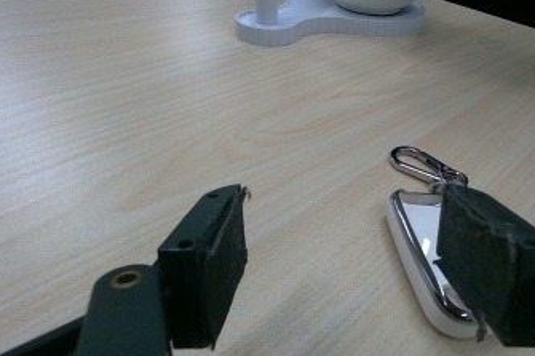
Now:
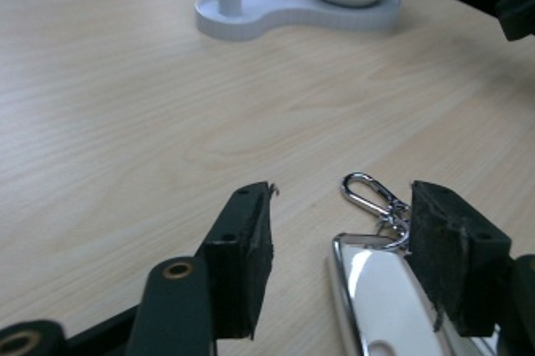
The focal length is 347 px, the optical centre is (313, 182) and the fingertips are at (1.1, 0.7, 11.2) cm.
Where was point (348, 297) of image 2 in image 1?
[415, 245]
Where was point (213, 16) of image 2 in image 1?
[252, 25]
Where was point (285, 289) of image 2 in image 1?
[346, 244]
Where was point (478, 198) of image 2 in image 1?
[527, 169]
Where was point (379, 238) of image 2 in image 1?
[435, 196]
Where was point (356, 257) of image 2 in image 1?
[416, 212]
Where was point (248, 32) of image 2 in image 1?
[284, 38]
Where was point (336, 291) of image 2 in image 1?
[400, 243]
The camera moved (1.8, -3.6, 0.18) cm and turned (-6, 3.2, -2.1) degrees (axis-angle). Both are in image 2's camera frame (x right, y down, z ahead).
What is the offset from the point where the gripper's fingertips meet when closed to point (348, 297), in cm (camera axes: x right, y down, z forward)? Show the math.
In image 1: (415, 245)
Lens distortion: small
Corrected for the turn = (415, 245) rotated by (6, -3.2, 2.1) degrees = (391, 211)
Shift in y = 211 - 297 = -86 px
Pixels from centre = 211 - 182 = 29 px
Depth = (focal length · move down - pixels from centre · move ahead) / shift = (347 · (-3.6) - 29 · 0.18) / (-86) = (-1249.2 - 5.22) / (-86) = -1254.42 / (-86) = 14.6 cm
Right of the camera = (x - centre x) · depth / focal length = (348 - 313) · 14.6 / 347 = 1.5 cm
Down from the camera = (y - centre y) · depth / focal length = (297 - 182) · 14.6 / 347 = 4.8 cm
Offset = (right, down, depth) - fingertips = (1.5, 4.8, 14.6) - (1.1, 0.7, 11.2) = (0.4, 4.1, 3.4) cm
Between the fingers? no
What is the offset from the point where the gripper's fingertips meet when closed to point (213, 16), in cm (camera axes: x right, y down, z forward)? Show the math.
In image 1: (252, 25)
Lens distortion: small
Corrected for the turn = (252, 25) rotated by (6, -3.2, 2.1) degrees = (235, -26)
Shift in y = -26 - 16 = -42 px
Pixels from centre = -26 - 182 = -208 px
Depth = (focal length · move down - pixels from centre · move ahead) / shift = (347 · (-3.6) - (-208) · 0.18) / (-42) = (-1249.2 - (-37.44)) / (-42) = -1211.76 / (-42) = 28.9 cm
Right of the camera ≈ -8.4 cm
Down from the camera ≈ -13.9 cm
Offset = (right, down, depth) - fingertips = (-8.4, -13.9, 28.9) - (1.1, 0.7, 11.2) = (-9.5, -14.6, 17.7) cm
Between the fingers? no
